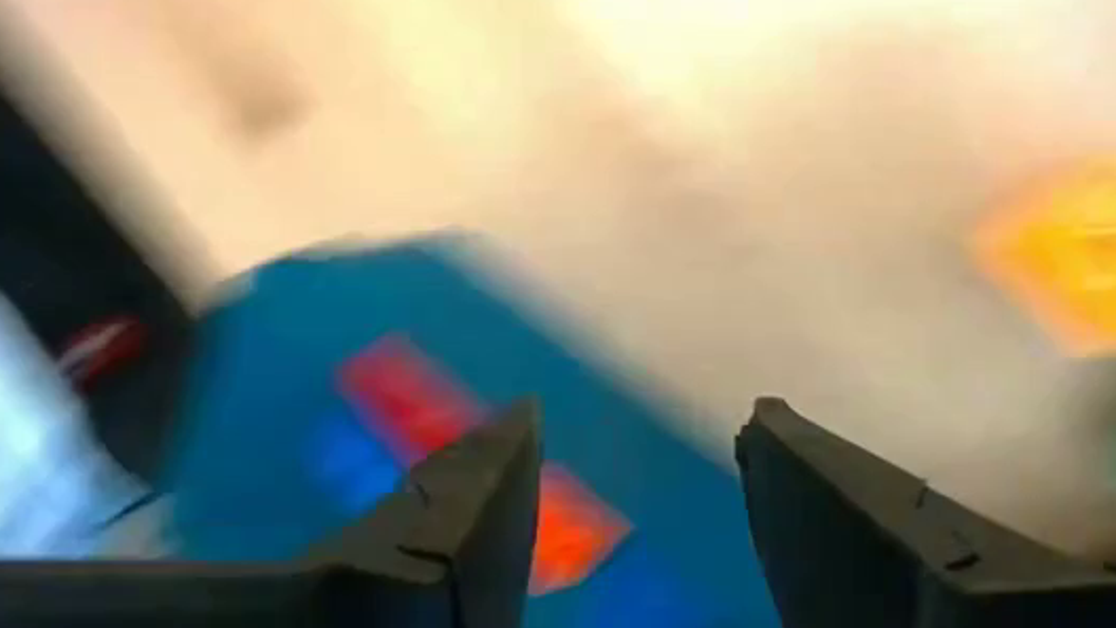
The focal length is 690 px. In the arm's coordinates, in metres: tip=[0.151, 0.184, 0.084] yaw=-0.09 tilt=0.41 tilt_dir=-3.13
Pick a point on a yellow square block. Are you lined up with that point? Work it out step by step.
Yellow square block: pixel (1112, 248)
Going straight down, the gripper lands at: (753, 249)
Gap right in the image ≈ 0.076 m
Gap up in the image ≈ 0.016 m
Image right, in the arm's axes = (cos(yaw), sin(yaw)) = (cos(-0.09), sin(-0.09)) = (0.996, -0.090)
Image up, in the arm's axes = (-sin(yaw), cos(yaw)) = (0.090, 0.996)
Move = gap right × image right + gap up × image up = 0.076 × (0.996, -0.090) + 0.016 × (0.090, 0.996) = (0.077, 0.009) m
Goal = tip + move = (0.151, 0.184) + (0.077, 0.009) = (0.228, 0.193) m
Length of the move = √(0.077² + 0.009²) = 0.078 m
Lined up (within 0.02 m)? 0.078 ≥ 0.02, so no
